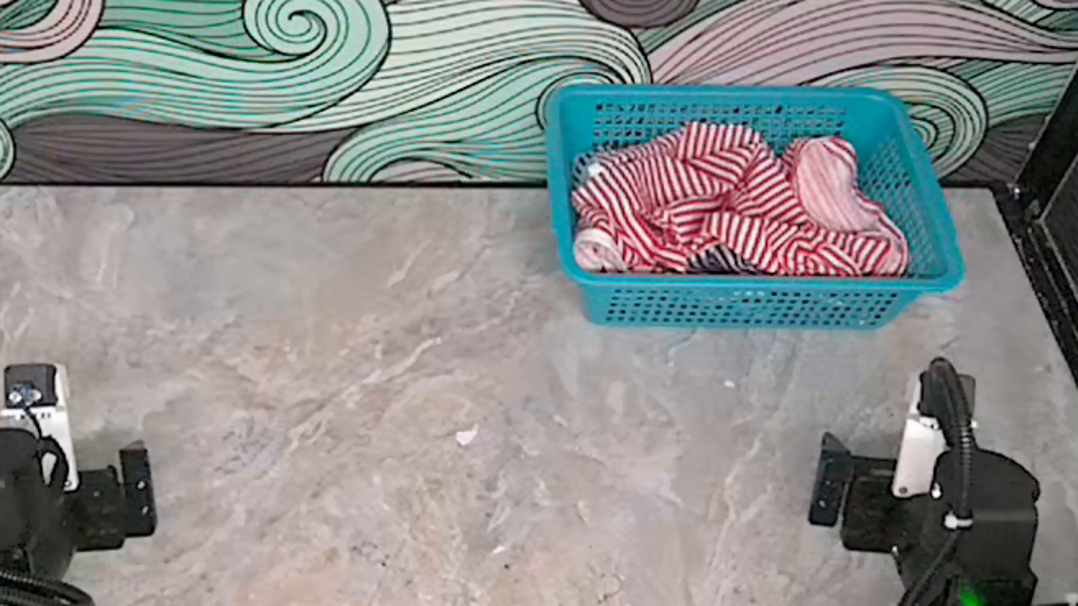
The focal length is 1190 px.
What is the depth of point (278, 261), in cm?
117.5
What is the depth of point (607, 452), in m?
1.035
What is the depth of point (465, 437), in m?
1.046
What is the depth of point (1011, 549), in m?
0.724
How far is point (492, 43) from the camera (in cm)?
114.1
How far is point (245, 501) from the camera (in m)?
1.007
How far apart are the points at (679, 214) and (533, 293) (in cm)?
16.3
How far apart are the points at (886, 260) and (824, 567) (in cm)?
30.1
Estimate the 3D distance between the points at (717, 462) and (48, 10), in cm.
73.7
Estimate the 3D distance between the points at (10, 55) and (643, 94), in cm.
62.2
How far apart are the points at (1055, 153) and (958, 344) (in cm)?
25.7
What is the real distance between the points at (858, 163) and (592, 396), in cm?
36.1
